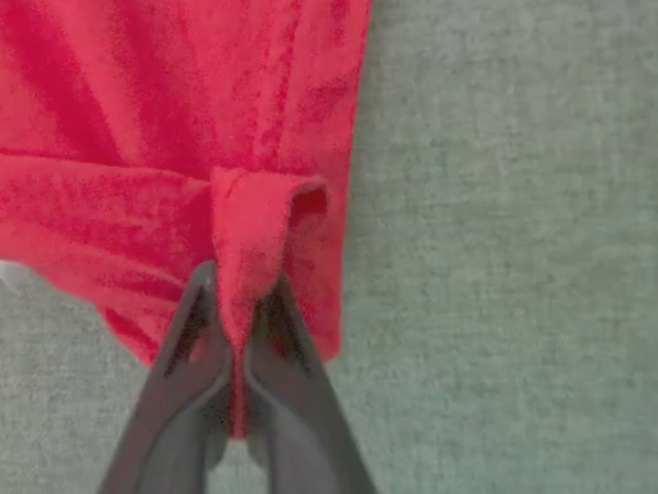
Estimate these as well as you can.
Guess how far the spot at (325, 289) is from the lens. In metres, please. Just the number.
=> 0.111
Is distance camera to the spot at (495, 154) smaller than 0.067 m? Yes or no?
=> No.
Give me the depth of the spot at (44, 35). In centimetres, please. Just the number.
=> 10.9
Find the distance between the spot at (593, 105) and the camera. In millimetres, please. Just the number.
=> 103
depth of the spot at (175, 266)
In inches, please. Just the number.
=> 4.3
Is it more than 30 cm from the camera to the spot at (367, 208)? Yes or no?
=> No.
